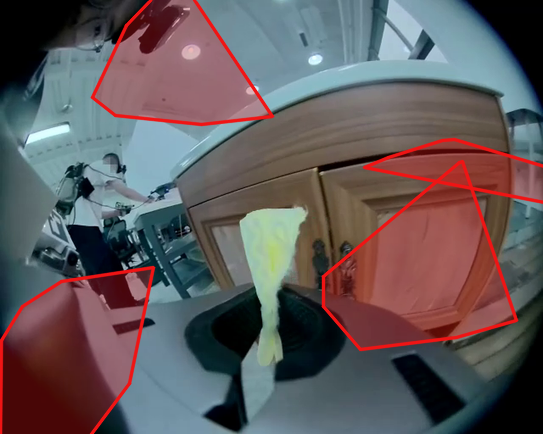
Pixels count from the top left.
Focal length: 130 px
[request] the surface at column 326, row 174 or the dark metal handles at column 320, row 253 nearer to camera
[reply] the surface at column 326, row 174
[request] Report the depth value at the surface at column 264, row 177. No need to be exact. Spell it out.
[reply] fifteen centimetres
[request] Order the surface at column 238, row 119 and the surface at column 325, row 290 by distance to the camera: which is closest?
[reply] the surface at column 238, row 119
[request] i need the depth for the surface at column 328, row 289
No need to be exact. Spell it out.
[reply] sixteen centimetres
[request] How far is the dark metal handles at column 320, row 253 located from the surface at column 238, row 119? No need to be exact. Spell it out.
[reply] nineteen centimetres
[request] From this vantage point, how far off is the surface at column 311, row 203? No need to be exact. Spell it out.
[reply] thirteen centimetres
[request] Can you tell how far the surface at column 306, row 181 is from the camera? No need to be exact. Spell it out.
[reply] thirteen centimetres
